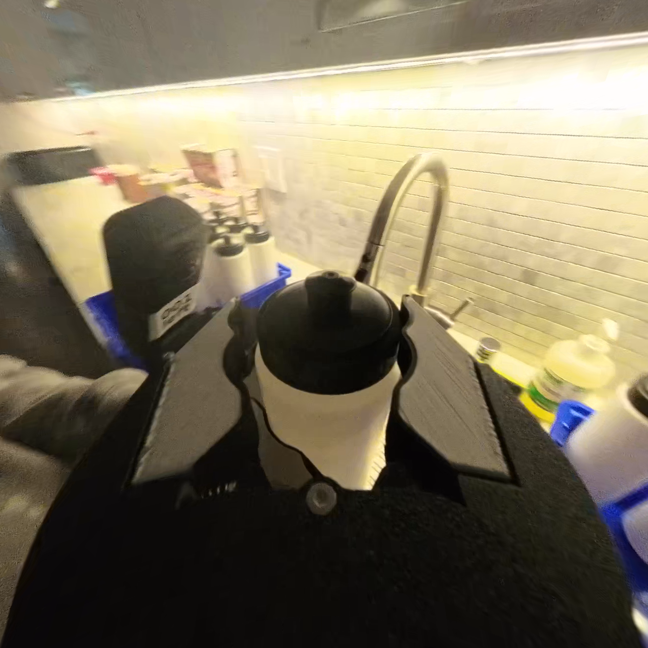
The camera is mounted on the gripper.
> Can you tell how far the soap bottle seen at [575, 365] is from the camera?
40.5 centimeters
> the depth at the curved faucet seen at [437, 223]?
48.0 centimeters
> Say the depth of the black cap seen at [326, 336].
10.4 centimeters
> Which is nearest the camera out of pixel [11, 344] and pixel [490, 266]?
pixel [490, 266]
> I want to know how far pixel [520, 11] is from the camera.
14.3 centimeters
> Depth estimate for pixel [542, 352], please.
53.9 centimeters
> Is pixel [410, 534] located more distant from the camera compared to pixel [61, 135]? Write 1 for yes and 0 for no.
0
